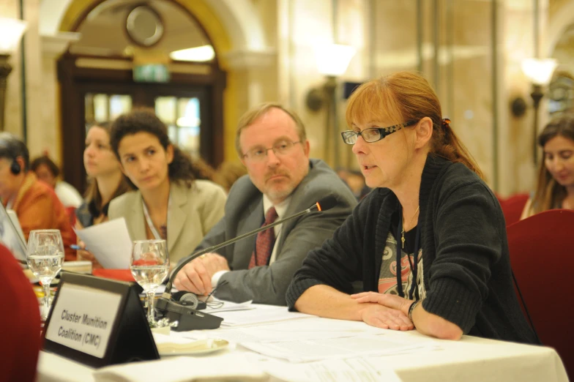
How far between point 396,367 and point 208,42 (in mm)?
15036

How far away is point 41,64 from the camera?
548 inches

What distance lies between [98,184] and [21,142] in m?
0.56

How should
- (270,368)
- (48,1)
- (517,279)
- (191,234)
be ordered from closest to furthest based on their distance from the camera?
1. (270,368)
2. (517,279)
3. (191,234)
4. (48,1)

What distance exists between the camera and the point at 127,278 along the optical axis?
473cm

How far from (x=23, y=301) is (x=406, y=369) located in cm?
83

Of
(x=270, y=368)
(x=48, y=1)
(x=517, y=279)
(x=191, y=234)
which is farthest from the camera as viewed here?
(x=48, y=1)

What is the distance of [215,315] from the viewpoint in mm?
3899

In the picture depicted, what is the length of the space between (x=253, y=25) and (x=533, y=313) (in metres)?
13.1

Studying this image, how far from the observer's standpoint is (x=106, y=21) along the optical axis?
16332 mm

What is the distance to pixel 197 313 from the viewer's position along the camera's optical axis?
346 cm

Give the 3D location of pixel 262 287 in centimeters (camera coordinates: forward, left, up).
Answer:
(464, 8, -32)

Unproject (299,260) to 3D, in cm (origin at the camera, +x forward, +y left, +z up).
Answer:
(480, -4, -24)

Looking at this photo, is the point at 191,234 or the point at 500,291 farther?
the point at 191,234

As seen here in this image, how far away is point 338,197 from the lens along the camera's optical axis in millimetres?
5153

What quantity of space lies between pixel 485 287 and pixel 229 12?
13741 millimetres

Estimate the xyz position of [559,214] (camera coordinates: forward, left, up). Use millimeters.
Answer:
(4137, -806, -68)

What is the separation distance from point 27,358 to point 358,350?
0.94 m

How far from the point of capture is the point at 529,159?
18.1 metres

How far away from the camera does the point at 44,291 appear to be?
12.8 ft

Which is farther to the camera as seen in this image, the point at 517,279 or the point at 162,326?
the point at 517,279

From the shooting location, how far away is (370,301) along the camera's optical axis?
3682 mm

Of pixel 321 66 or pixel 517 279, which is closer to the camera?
pixel 517 279
